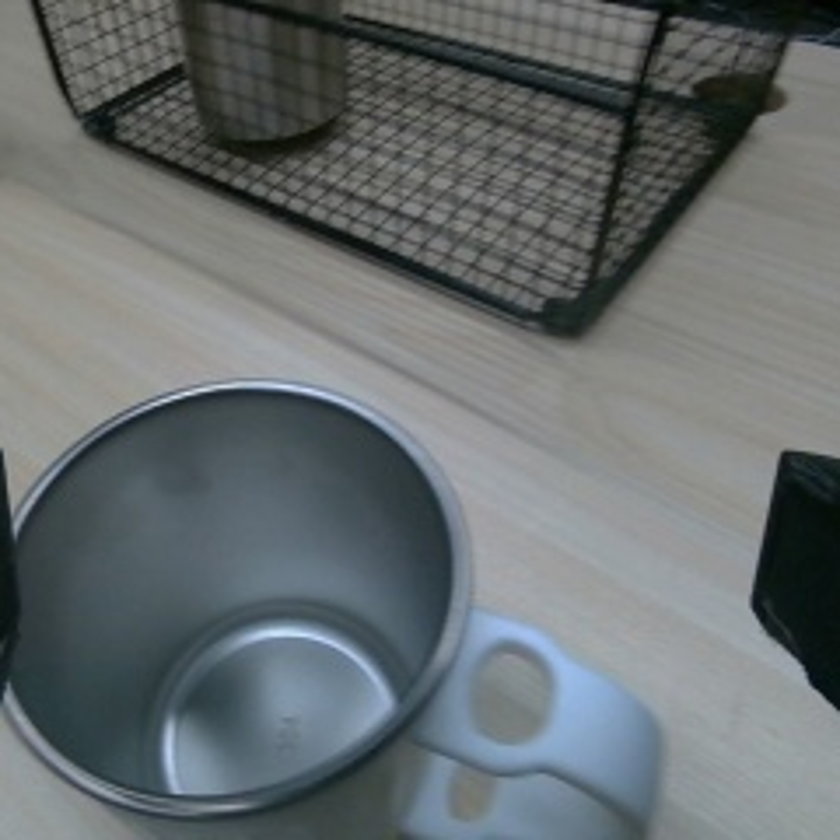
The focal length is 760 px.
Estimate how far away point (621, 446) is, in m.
0.271
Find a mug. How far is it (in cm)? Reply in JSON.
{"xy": [243, 579], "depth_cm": 22.2}
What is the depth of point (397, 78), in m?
0.465
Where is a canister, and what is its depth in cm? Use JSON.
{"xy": [264, 57], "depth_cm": 37.0}
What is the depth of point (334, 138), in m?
0.421
